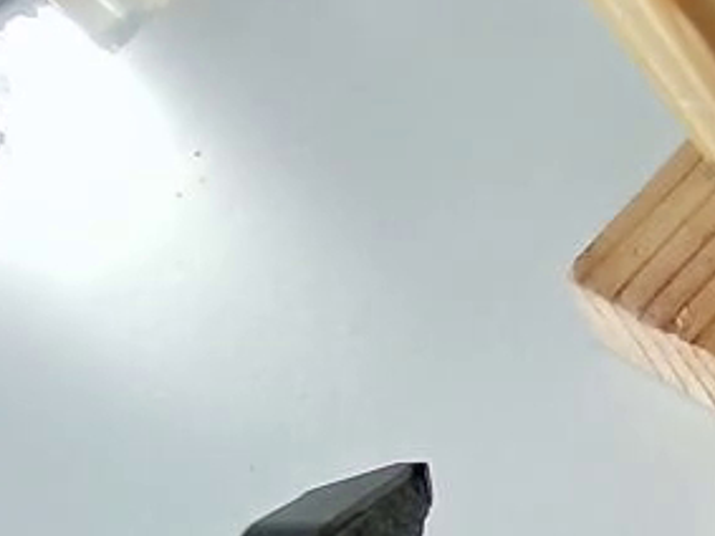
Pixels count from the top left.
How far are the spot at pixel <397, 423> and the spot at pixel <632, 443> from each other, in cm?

The distance is about 6.7 centimeters.

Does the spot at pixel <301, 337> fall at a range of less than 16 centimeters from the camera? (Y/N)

N

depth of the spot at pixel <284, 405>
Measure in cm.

Close to 23.3 centimeters.

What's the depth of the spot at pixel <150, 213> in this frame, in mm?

Looks like 400 millimeters.

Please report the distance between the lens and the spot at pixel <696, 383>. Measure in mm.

Roughly 145 millimeters.

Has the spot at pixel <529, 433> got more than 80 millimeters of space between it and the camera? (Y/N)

Y

